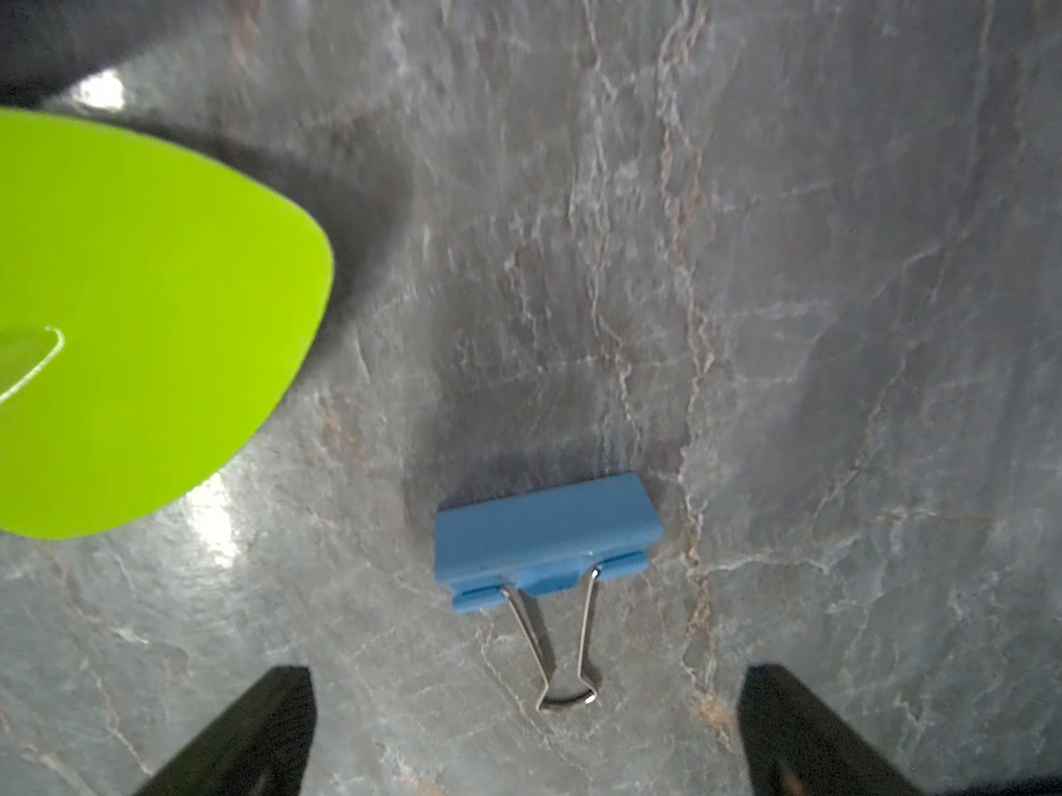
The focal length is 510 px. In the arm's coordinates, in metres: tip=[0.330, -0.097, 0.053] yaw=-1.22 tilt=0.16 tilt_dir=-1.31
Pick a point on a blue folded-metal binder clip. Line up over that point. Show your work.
Blue folded-metal binder clip: pixel (523, 544)
Where the gripper would land: (500, 581)
Gap right in the image ≈ 0.006 m
Gap up in the image ≈ 0.011 m
Image right, in the arm's axes = (cos(yaw), sin(yaw)) = (cos(-1.22), sin(-1.22)) = (0.344, -0.939)
Image up, in the arm's axes = (-sin(yaw), cos(yaw)) = (0.939, 0.344)
Move = gap right × image right + gap up × image up = 0.006 × (0.344, -0.939) + 0.011 × (0.939, 0.344) = (0.012, -0.002) m
New position = tip + move = (0.330, -0.097) + (0.012, -0.002) = (0.342, -0.099) m
Length of the move = √(0.012² + (-0.002)²) = 0.012 m
Lined up already (within 0.02 m)? 0.012 < 0.02, so yes
